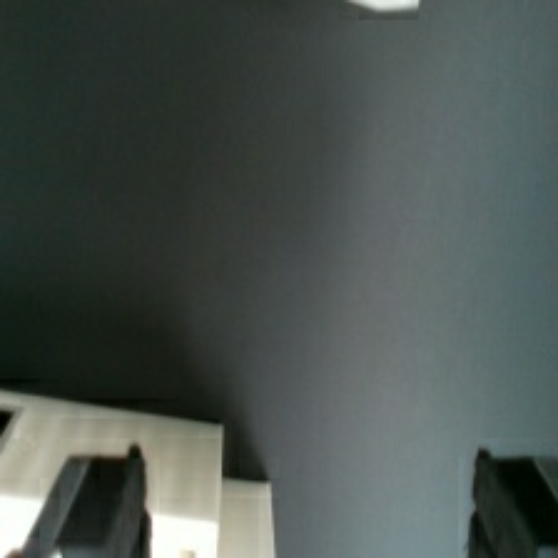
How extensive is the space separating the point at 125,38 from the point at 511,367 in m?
0.16

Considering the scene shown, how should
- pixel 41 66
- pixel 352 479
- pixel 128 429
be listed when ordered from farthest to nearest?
pixel 352 479 > pixel 128 429 > pixel 41 66

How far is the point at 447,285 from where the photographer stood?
5.96 inches

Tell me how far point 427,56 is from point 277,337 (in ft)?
0.25

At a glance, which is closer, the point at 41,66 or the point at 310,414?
the point at 41,66

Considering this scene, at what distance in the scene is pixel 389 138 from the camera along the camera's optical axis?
0.14 m

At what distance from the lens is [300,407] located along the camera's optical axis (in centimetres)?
15.5

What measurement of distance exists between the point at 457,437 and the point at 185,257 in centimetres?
11.8

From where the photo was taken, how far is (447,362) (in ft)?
0.52

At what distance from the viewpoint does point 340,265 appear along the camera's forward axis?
0.14 m

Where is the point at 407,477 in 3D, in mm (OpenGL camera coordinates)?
(52, -48, -166)

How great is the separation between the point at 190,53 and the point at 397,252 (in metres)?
0.08

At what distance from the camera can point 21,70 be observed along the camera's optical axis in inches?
4.81

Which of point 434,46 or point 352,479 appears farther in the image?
point 352,479

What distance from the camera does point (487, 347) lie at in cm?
15.9

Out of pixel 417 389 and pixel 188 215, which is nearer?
pixel 188 215

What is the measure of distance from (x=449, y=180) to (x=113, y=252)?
12.0 centimetres

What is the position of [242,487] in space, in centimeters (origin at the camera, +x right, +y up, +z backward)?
(-1.6, -4.8, -15.7)

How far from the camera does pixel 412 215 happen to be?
5.69 inches

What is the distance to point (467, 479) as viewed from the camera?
6.68 inches

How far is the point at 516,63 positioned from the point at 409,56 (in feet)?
0.13

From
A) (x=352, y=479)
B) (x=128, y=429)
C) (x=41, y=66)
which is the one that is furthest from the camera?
(x=352, y=479)

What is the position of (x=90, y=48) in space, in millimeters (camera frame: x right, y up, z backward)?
(-60, 40, -123)
